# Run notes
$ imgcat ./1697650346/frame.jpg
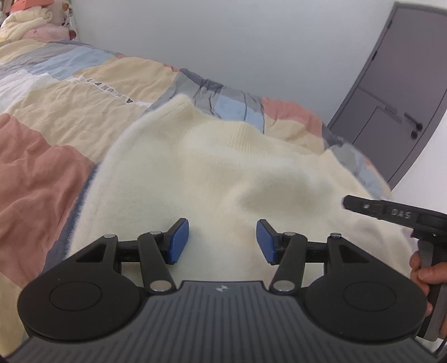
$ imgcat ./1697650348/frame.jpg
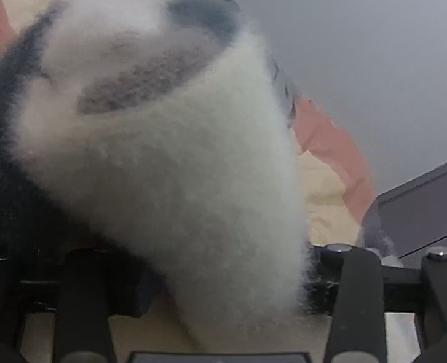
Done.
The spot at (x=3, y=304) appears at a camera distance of 0.08 m.
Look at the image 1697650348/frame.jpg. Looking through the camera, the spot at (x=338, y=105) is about 1.94 m away.
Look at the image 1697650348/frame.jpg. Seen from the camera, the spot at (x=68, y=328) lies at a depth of 0.07 m.
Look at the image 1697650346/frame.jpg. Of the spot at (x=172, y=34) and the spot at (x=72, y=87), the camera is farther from the spot at (x=172, y=34).
